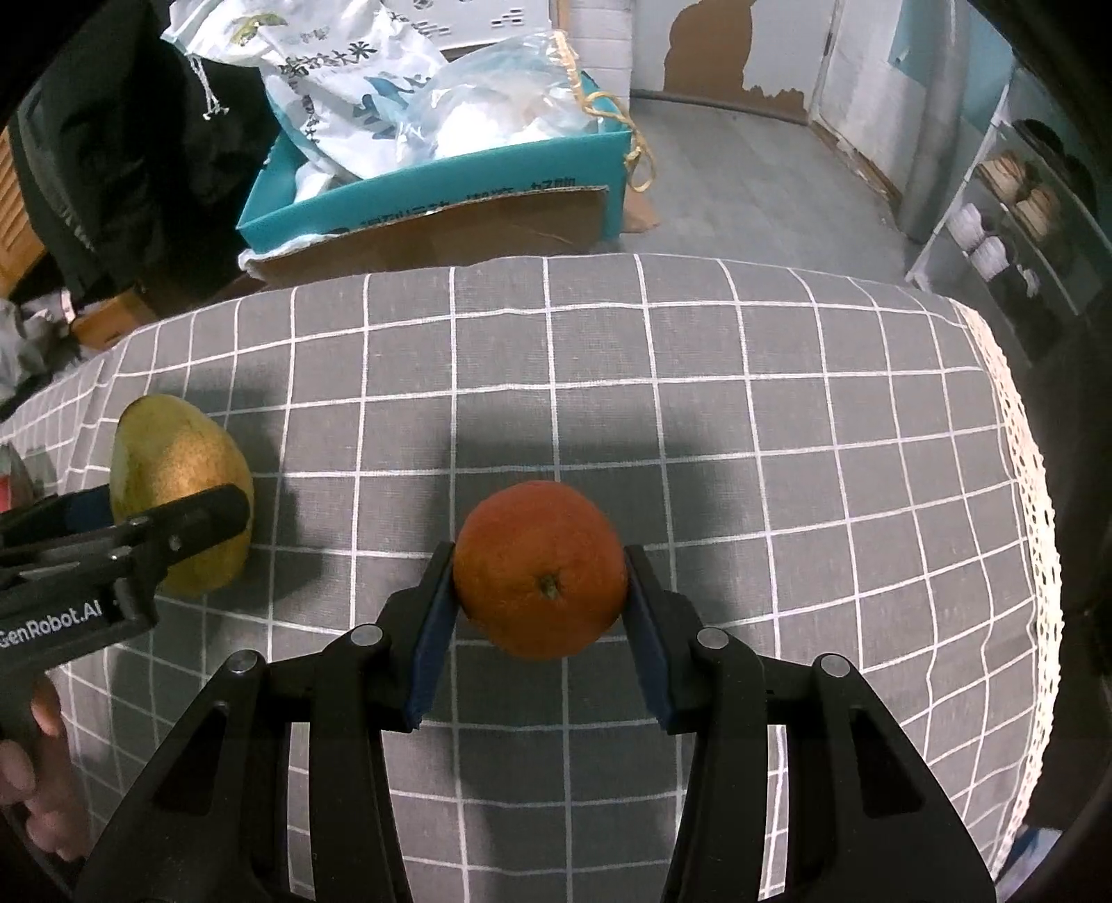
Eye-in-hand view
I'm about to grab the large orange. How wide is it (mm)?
42
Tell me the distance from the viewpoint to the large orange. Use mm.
86
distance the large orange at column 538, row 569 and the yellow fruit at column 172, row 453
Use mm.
134
